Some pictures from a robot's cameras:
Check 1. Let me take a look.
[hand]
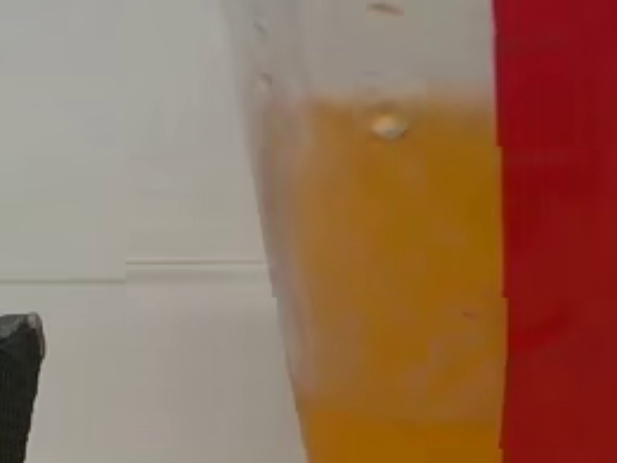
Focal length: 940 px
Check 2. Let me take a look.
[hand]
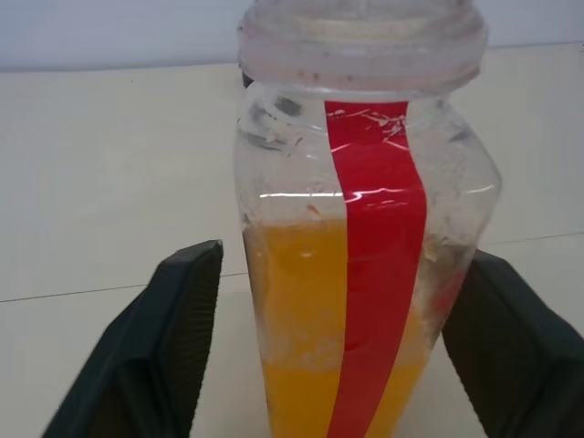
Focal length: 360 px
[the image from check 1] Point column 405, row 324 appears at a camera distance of 2.9 in.
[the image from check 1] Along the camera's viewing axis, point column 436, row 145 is 2.6 in out.
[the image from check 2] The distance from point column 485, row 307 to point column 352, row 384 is 1.2 in.
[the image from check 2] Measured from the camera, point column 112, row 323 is 2.5 in away.
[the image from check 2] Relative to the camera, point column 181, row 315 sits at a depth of 2.6 in.
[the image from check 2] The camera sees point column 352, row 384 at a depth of 2.9 in.
